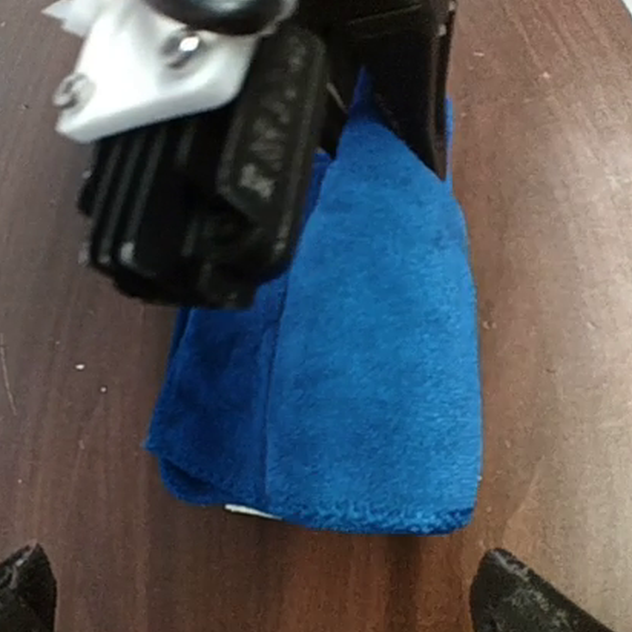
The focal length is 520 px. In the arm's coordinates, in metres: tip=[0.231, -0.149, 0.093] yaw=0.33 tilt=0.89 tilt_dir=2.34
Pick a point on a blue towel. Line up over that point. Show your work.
Blue towel: pixel (321, 407)
Spot straight below the gripper: (373, 549)
Error right in the picture ≈ 0.003 m
Error up in the picture ≈ 0.041 m
Picture right, in the arm's axes = (cos(yaw), sin(yaw)) = (cos(0.33), sin(0.33)) = (0.946, 0.324)
Picture up, in the arm's axes = (-sin(yaw), cos(yaw)) = (-0.324, 0.946)
Move = error right × picture right + error up × picture up = 0.003 × (0.946, 0.324) + 0.041 × (-0.324, 0.946) = (-0.010, 0.040) m
New position = tip + move = (0.231, -0.149) + (-0.010, 0.040) = (0.221, -0.109) m
Distance to move = √((-0.010)² + 0.040²) = 0.041 m
Lined up before the move (within 0.02 m)? 0.041 ≥ 0.02, so no
